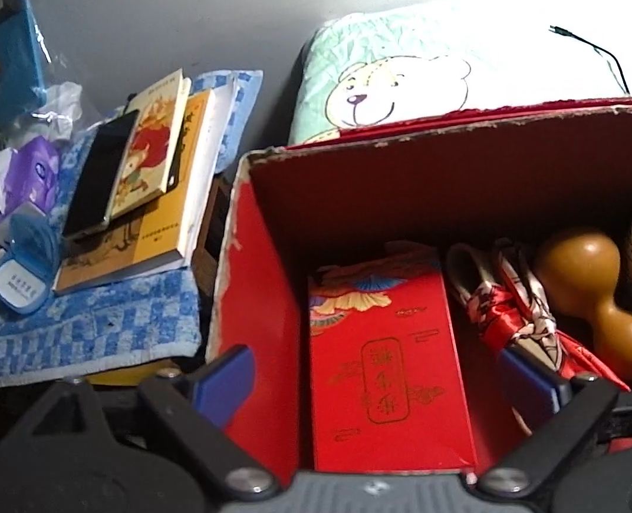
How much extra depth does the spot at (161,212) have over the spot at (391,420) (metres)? approximately 0.209 m
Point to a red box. (272,267)
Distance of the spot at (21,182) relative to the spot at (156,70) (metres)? approximately 0.283 m
